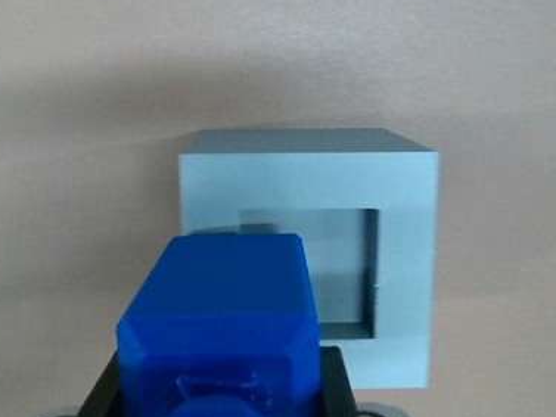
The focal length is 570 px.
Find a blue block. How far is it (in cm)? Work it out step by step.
Location: (217, 333)
Edge pixels: (119, 375), (318, 369)
Apparent size = sqrt((318 - 119)**2 + (375 - 369)**2) = 199 px
Real size ~ 4.5 cm
Distance from the camera = focal length * real size / apparent size = 570 * 4.5 / 199 = 12.9 cm
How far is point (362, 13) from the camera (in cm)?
26.5
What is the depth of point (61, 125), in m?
0.269
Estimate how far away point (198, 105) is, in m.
0.270
